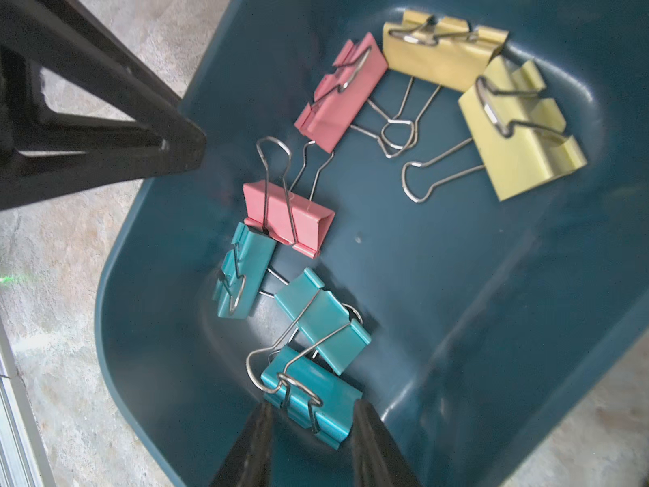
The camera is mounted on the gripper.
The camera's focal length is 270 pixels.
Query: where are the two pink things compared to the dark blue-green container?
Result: the two pink things are inside the container.
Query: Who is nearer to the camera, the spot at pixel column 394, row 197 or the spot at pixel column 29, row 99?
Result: spot at pixel column 29, row 99
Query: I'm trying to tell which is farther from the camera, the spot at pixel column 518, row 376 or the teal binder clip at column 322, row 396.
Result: teal binder clip at column 322, row 396
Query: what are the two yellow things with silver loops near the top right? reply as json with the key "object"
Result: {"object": "binder clips"}
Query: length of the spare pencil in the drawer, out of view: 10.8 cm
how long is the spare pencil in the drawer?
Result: the spare pencil is 10.8 cm long.
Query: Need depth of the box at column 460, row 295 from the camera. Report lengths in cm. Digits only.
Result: 13.7
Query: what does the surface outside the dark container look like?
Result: it's a mottled, stone-like surface in pale grey and beige.
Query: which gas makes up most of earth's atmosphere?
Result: nitrogen
